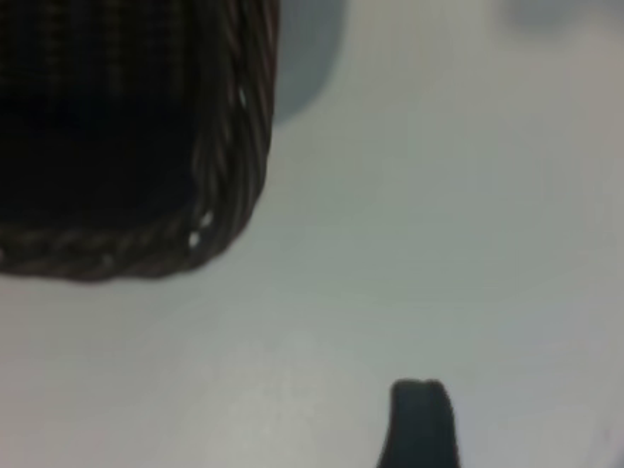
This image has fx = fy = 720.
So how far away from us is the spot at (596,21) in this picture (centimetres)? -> About 26.8 cm.
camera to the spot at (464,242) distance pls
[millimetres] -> About 289 mm.
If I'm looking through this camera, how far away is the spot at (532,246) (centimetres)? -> About 28.7 cm.
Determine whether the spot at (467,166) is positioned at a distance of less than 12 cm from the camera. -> No.
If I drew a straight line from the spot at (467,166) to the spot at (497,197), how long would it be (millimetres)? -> About 17 mm.
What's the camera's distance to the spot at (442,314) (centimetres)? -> About 29.6 cm.
